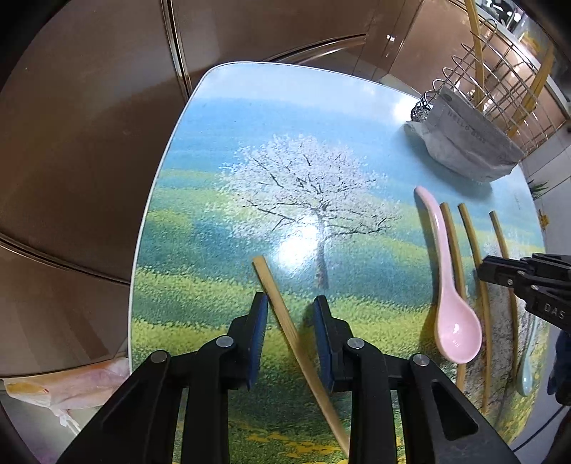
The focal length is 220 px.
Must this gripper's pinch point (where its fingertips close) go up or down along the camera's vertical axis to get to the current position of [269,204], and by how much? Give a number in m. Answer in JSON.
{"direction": "up", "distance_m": 0.061}

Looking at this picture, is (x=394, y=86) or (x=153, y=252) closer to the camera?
(x=153, y=252)

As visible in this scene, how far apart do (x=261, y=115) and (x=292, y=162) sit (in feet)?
0.195

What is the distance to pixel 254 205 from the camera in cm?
14.6

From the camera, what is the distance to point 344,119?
0.182m

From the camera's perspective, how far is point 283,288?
5.24 inches

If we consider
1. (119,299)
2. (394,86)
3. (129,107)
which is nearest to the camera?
(129,107)

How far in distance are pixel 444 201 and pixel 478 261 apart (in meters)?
0.070

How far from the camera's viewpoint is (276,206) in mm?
148

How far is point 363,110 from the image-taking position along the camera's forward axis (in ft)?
0.627

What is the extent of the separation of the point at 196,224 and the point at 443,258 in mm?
184

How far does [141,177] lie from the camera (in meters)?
0.225

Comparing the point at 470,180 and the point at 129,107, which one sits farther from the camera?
the point at 470,180

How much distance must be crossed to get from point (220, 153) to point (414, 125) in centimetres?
19.5

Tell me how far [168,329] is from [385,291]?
146mm

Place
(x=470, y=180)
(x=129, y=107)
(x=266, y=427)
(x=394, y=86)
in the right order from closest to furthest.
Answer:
1. (x=266, y=427)
2. (x=129, y=107)
3. (x=470, y=180)
4. (x=394, y=86)

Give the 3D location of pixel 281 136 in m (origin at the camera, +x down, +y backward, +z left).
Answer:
(-0.087, -0.166, 0.007)

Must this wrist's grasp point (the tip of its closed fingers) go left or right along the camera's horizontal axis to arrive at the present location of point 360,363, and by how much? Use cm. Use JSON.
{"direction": "right", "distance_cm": 2.6}

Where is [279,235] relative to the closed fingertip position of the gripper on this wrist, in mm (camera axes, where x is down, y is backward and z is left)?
(-40, -12, 6)

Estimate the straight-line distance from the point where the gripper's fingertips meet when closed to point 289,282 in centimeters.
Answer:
1.2

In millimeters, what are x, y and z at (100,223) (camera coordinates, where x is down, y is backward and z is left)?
(-25, -197, 234)

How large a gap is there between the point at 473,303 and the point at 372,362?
16.3cm

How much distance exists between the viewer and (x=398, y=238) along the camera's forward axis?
0.502 feet

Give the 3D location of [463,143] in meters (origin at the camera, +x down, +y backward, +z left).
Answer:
(-0.092, -0.139, -0.159)

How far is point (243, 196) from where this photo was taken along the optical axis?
14.7 centimetres

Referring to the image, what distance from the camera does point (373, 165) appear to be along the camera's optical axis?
17.0cm

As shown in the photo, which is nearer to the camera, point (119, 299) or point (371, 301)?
point (371, 301)
